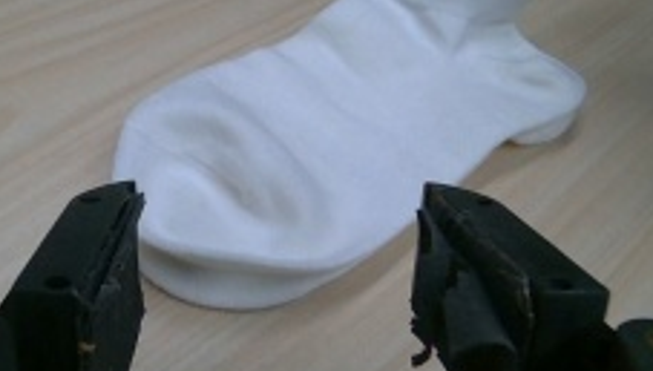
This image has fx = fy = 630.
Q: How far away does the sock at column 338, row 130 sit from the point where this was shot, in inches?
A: About 8.5 inches.
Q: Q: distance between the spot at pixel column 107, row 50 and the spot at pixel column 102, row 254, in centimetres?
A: About 15.7 centimetres.
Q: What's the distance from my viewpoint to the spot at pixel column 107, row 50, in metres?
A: About 0.215 metres.
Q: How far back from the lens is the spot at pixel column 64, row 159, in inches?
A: About 7.2 inches.
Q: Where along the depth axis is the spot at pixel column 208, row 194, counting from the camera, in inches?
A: About 6.9 inches.
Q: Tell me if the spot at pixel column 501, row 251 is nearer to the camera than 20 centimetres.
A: Yes.
